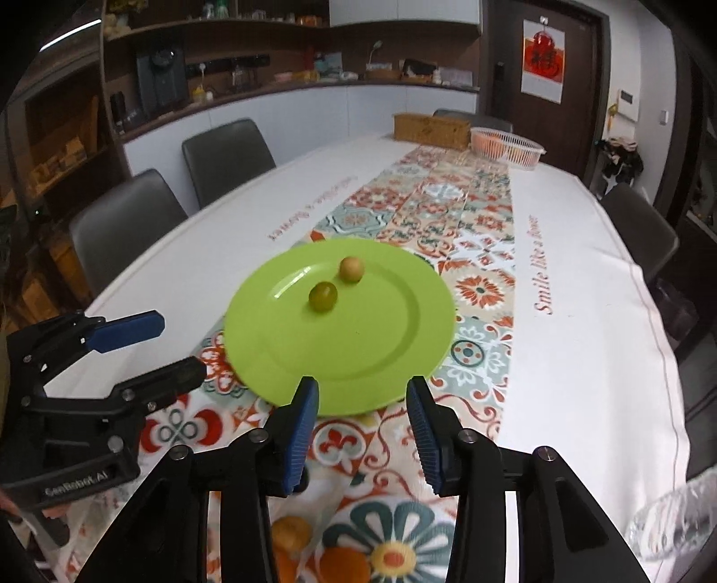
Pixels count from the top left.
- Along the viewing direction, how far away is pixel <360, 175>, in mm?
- approximately 567 mm
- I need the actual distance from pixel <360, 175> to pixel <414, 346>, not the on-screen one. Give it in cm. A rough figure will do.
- approximately 47 cm
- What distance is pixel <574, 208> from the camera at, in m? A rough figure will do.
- approximately 0.50 m
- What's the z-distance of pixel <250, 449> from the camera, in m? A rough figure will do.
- approximately 0.07 m
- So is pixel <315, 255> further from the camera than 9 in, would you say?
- yes
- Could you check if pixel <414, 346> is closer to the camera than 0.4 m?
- yes
